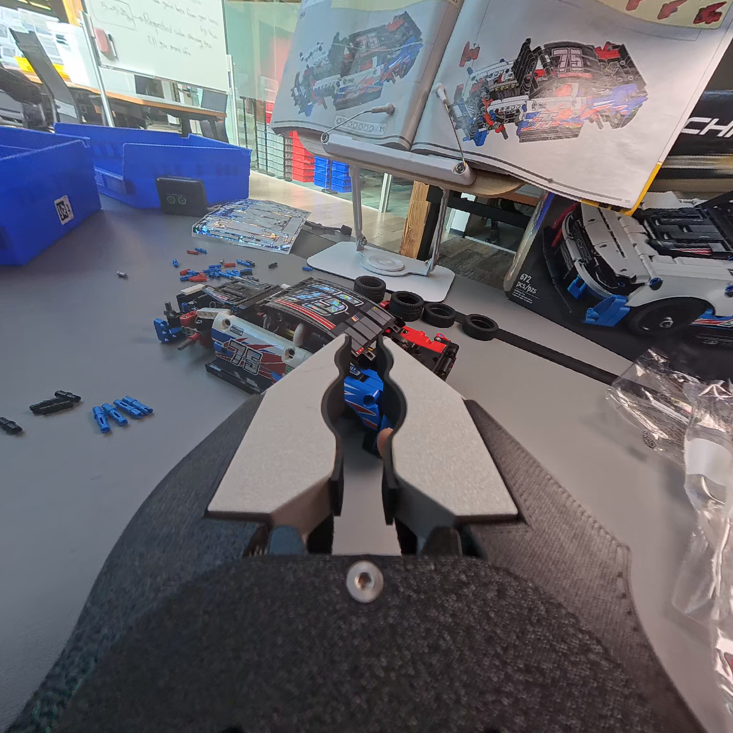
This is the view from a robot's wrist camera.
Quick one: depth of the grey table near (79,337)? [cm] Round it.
28 centimeters

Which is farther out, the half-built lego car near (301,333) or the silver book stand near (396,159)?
the silver book stand

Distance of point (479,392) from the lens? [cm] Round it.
30 centimeters

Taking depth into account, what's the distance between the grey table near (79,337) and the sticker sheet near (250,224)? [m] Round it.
0.35 meters

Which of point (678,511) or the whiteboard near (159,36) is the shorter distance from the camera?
point (678,511)

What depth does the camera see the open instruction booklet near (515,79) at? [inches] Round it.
13 inches

